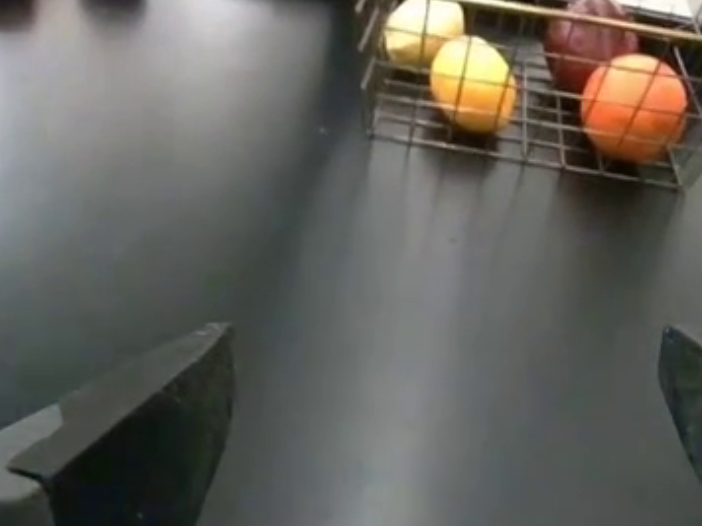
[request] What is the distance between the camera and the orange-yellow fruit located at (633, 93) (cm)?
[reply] It's about 43 cm away.
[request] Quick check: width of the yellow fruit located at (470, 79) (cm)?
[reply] Roughly 6 cm.
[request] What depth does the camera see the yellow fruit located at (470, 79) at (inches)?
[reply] Looks like 17 in.
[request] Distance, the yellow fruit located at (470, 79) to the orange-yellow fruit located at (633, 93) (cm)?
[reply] About 11 cm, straight-line.
